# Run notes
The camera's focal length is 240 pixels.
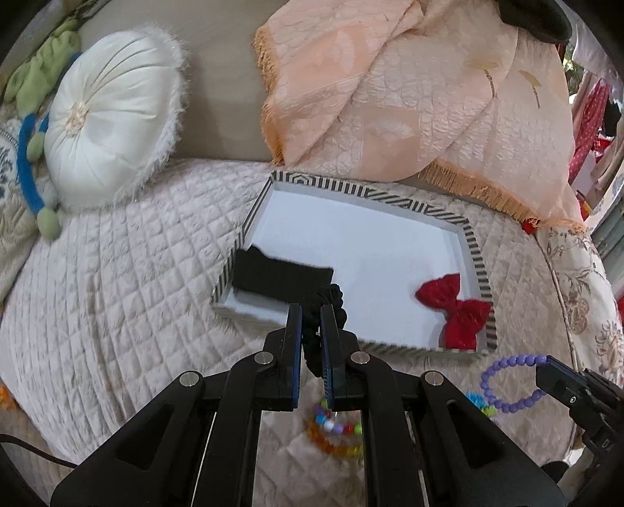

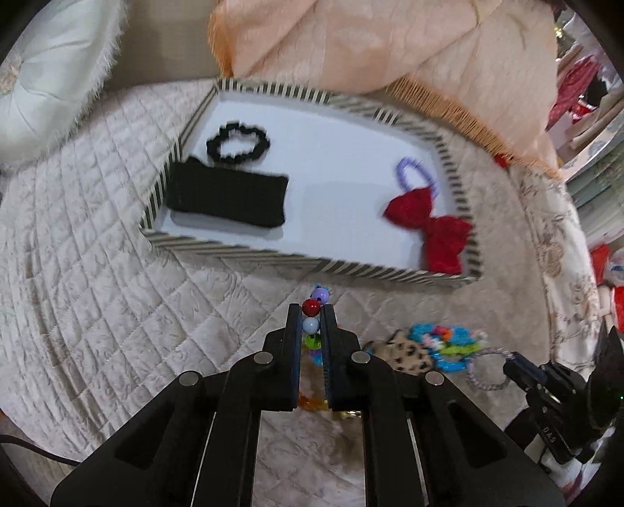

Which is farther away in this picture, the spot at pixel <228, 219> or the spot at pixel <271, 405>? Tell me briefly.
The spot at pixel <228, 219> sits farther back.
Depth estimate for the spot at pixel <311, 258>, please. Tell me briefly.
Roughly 17.6cm from the viewpoint.
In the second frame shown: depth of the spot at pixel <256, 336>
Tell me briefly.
Estimated at 17.9cm.
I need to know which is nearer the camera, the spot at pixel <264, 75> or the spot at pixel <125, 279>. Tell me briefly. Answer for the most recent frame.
The closer one is the spot at pixel <125, 279>.
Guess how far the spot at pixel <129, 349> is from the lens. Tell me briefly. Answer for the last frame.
Looks like 14.7cm.
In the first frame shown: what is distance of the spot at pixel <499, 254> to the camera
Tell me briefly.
34.7cm, roughly.
